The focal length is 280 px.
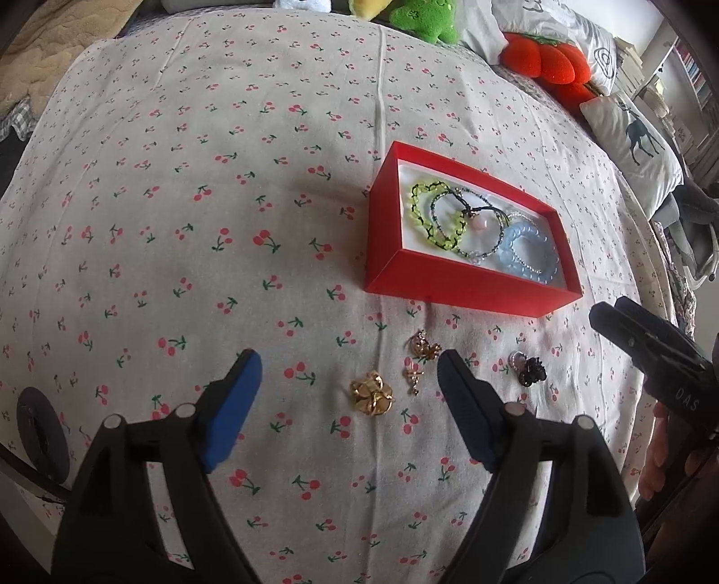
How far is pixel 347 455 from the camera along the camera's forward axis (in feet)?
0.451

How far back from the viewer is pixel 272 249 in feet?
0.557

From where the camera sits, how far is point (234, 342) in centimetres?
14.8

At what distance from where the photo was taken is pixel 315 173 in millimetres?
202

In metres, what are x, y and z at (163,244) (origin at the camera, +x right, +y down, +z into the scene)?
(-0.123, -0.026, 0.154)

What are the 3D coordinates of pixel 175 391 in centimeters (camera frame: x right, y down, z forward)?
(-10.0, 6.3, 12.8)

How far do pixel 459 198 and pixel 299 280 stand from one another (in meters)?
0.131

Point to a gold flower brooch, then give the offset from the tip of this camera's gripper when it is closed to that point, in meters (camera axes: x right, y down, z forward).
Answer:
[372, 393], offset (0.015, 0.032, 0.025)

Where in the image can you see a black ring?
(527,369)

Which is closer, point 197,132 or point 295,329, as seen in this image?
point 295,329

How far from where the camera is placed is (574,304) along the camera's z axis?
231mm

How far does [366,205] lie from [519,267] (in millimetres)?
126

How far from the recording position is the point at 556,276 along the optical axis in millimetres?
187

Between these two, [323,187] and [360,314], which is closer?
[360,314]

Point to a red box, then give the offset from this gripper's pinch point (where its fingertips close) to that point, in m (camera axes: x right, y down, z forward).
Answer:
(468, 285), offset (0.077, -0.033, 0.033)

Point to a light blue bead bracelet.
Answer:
(530, 258)

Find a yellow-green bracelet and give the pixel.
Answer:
[427, 216]

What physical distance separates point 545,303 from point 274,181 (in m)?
0.235

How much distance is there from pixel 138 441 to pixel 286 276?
127mm

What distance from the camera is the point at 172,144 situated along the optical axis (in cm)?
18.7

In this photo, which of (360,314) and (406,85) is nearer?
(360,314)

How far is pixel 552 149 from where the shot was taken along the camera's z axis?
13.39 inches
